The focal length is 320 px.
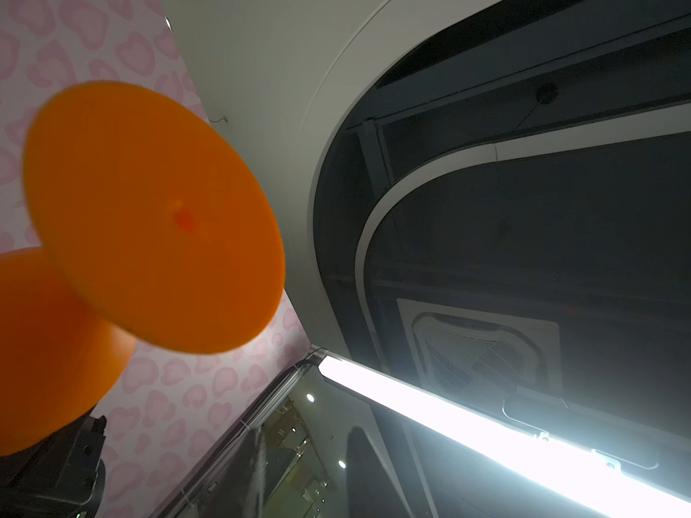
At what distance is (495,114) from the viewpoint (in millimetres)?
2118

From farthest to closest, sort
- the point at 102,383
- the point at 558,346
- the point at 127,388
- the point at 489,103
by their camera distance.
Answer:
the point at 489,103
the point at 558,346
the point at 127,388
the point at 102,383

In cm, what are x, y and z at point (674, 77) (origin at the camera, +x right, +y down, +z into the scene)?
(145.1, -75.9, 165.3)

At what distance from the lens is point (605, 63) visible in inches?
69.32

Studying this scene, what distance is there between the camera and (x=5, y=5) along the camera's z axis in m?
0.429

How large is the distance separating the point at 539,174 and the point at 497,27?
0.739 m

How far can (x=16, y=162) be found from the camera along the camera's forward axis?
0.449 m

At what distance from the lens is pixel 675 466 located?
451mm

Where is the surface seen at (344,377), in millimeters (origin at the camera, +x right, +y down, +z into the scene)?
(-8, 284, 812)

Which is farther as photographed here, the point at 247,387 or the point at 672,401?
the point at 672,401

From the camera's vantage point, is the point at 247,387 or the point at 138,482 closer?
the point at 138,482

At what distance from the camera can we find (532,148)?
1412mm

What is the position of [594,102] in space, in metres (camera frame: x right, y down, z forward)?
(1.282, -0.762, 1.869)

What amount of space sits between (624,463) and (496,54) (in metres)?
1.757

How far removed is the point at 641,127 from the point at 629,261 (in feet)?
3.037

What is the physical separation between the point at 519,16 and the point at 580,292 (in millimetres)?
1305

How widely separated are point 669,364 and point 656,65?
1287mm

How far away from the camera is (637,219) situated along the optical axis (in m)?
1.779

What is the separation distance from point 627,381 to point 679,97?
131.5 cm

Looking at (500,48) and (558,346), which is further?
(558,346)

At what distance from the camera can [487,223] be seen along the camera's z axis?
2.222m

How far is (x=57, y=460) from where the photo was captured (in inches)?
6.97

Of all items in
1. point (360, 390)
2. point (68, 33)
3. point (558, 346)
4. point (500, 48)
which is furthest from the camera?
point (558, 346)
